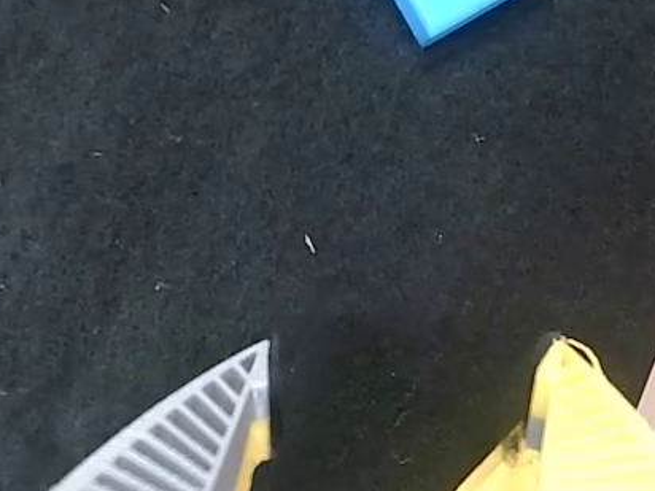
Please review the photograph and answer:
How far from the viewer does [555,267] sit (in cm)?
15.5

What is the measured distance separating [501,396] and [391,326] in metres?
0.028

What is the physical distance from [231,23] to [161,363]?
0.232 feet

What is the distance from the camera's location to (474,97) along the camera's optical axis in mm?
155

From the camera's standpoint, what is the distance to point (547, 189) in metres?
0.156

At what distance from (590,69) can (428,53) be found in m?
0.036

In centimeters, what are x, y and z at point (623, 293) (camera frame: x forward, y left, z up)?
(15.7, -6.4, -1.0)

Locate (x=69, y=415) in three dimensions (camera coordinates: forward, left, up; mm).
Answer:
(141, 51, -33)

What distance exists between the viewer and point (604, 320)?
0.513 ft

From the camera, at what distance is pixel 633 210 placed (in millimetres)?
158

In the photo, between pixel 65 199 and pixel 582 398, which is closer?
pixel 582 398

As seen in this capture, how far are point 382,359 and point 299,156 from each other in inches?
1.79

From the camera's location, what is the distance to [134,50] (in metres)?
0.146

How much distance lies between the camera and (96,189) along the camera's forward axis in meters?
0.143

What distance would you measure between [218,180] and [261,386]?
0.163 feet

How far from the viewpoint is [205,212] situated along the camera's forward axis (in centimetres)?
14.6

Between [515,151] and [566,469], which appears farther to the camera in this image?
[515,151]

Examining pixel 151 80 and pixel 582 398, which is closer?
pixel 582 398

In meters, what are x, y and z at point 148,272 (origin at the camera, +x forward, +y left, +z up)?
(0.144, 0.036, -0.005)

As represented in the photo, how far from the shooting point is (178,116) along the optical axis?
146 millimetres
